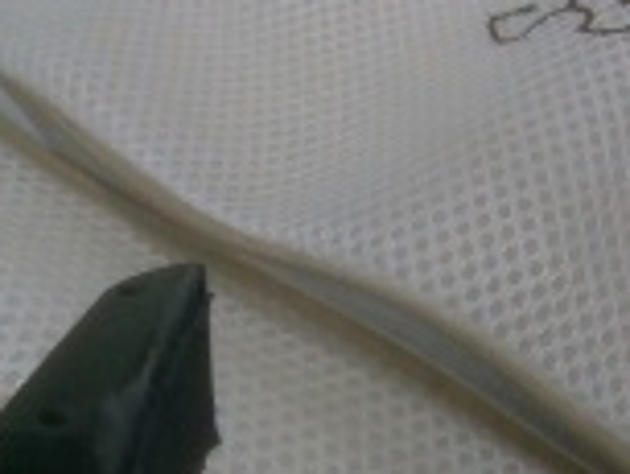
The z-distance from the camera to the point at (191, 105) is 7.8 in.
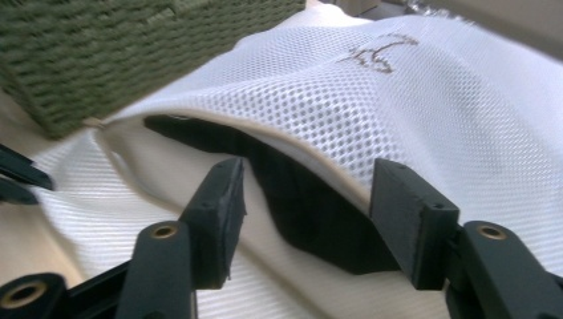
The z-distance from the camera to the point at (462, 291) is 2.6 in.
